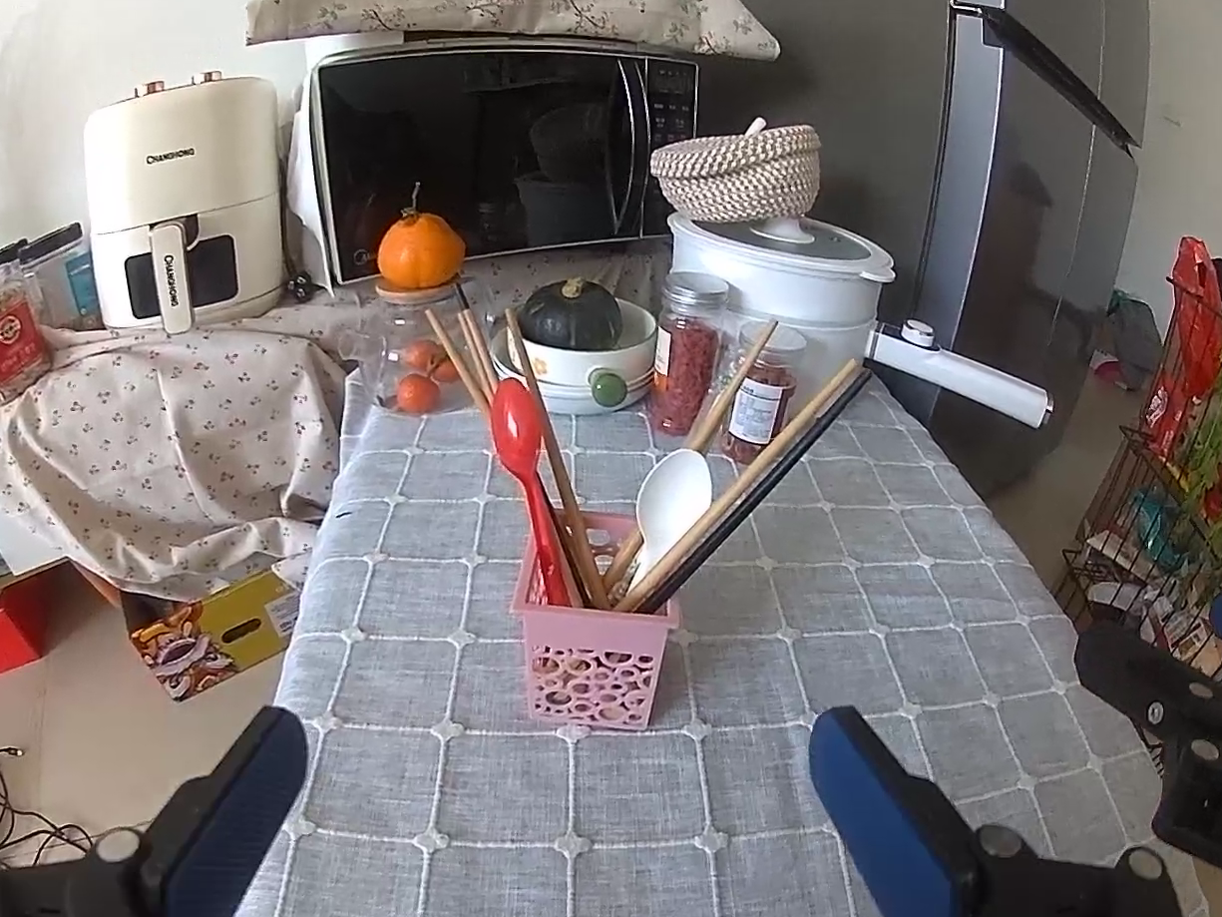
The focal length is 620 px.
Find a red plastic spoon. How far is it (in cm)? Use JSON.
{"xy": [513, 411], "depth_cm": 27.2}
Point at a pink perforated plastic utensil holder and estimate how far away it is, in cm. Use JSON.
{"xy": [591, 669], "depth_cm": 30.3}
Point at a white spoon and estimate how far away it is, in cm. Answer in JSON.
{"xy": [679, 488], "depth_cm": 28.5}
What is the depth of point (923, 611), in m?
0.40
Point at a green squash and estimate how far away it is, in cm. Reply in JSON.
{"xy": [574, 316], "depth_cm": 55.0}
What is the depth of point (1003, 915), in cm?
5.1
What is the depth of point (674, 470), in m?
0.28
